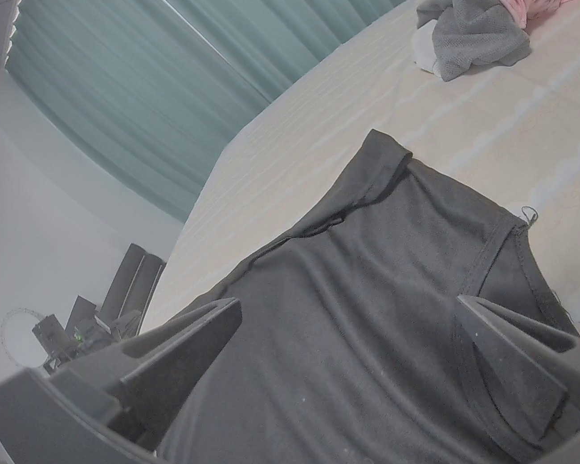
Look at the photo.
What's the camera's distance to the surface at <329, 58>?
823 millimetres
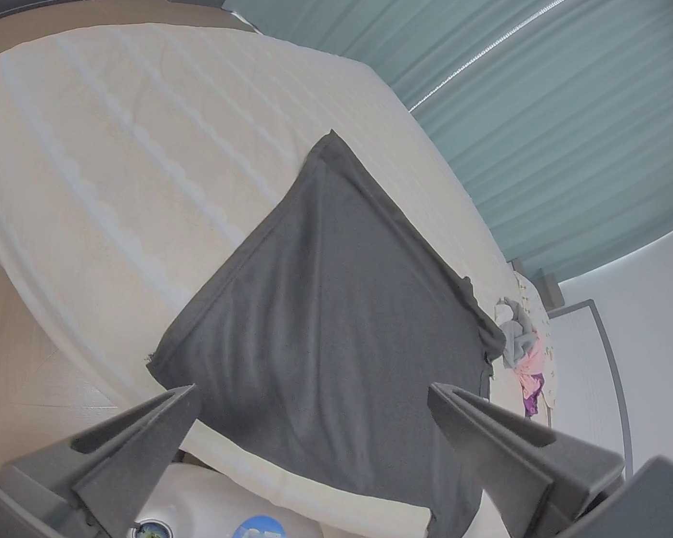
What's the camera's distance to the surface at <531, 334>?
652 millimetres
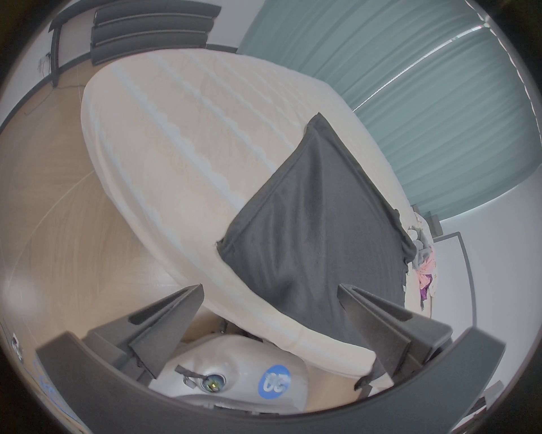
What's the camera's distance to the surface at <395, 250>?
374 millimetres
